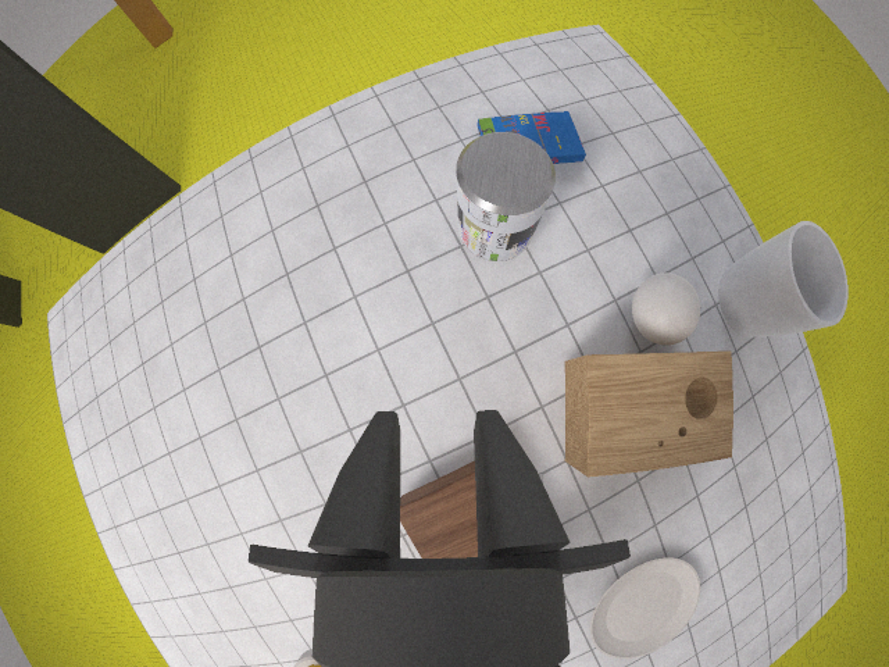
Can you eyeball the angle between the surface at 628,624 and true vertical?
90 deg.
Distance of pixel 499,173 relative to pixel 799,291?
0.270 m.
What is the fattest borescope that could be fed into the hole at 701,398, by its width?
0.035 m.
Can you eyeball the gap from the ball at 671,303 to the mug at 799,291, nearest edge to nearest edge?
0.058 m.
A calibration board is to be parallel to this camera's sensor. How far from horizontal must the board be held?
9 deg.
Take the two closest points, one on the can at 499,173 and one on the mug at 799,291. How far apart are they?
0.214 m.
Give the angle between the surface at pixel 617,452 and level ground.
0 deg.
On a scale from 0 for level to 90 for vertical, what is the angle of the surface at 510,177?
0 deg.
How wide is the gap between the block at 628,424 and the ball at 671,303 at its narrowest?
0.010 m.
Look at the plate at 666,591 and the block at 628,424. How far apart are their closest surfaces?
0.113 m.
